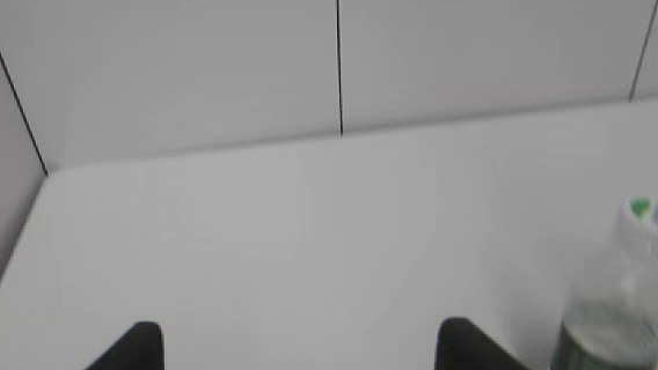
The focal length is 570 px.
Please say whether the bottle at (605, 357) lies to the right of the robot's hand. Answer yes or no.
Yes

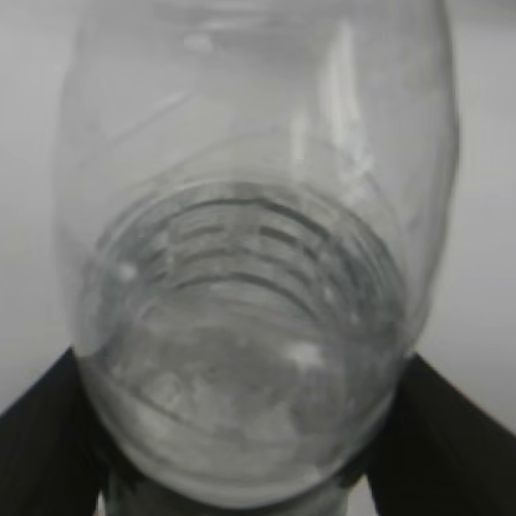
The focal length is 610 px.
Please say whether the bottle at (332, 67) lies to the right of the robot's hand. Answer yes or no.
Yes

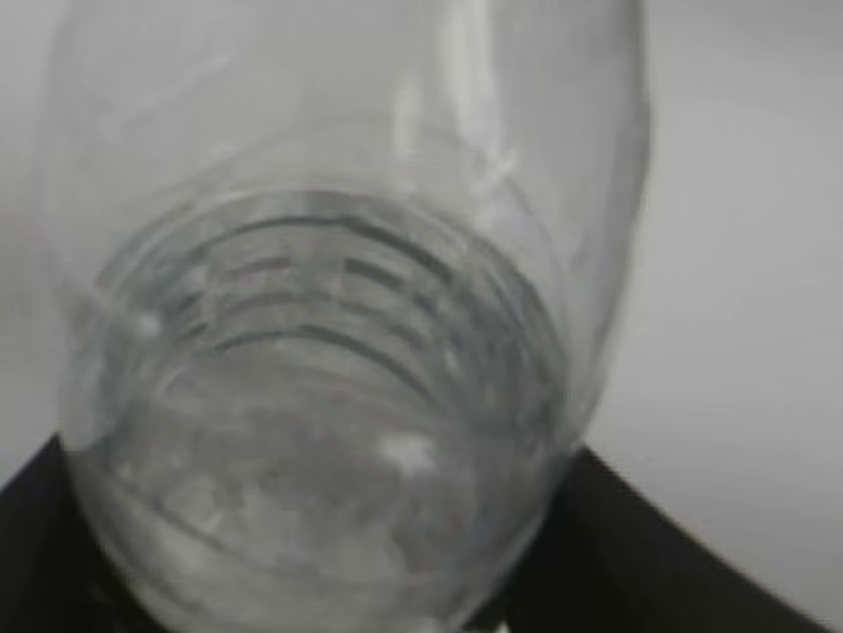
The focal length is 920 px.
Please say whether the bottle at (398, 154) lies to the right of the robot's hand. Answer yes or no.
Yes

